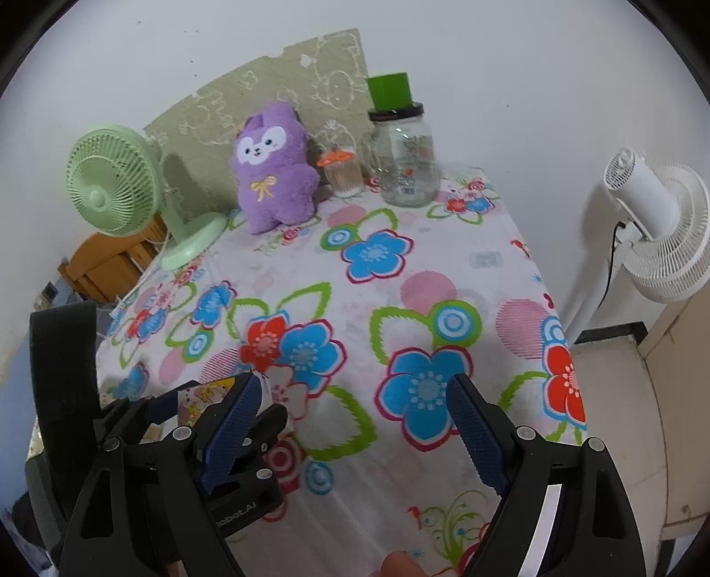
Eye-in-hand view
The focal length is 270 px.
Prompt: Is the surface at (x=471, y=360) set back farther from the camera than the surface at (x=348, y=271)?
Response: No

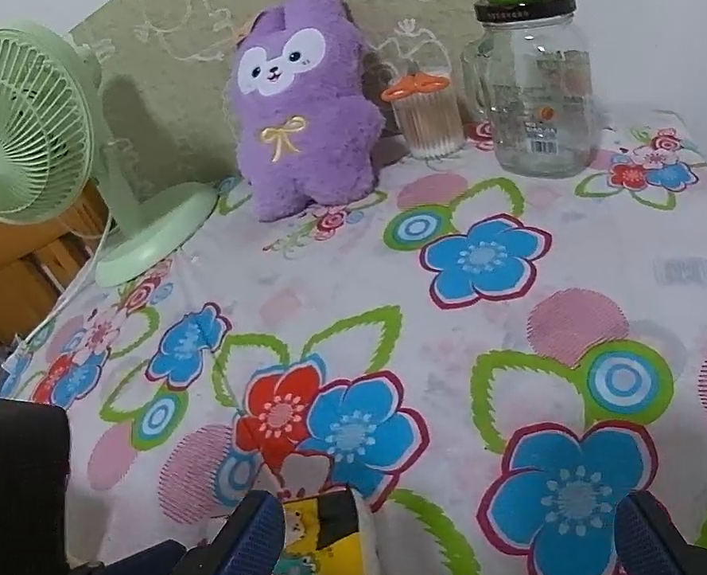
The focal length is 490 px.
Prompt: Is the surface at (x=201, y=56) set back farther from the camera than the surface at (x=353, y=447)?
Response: Yes

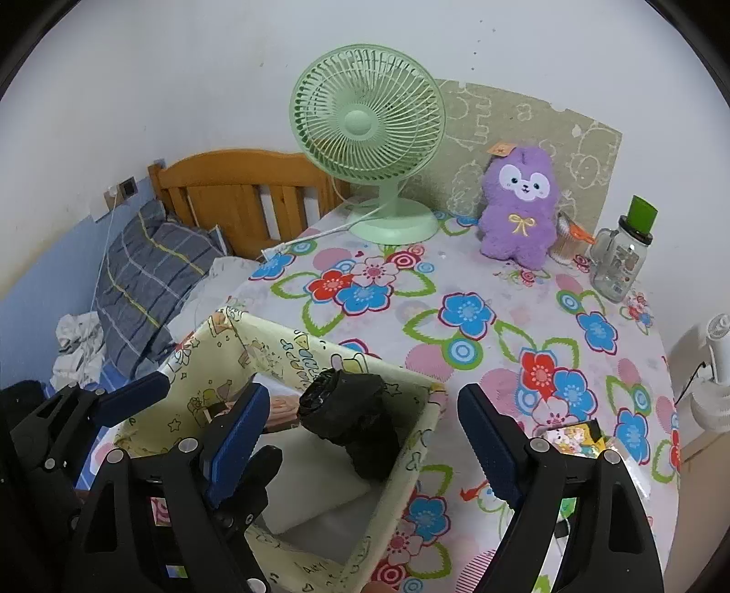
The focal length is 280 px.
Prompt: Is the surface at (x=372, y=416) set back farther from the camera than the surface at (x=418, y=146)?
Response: No

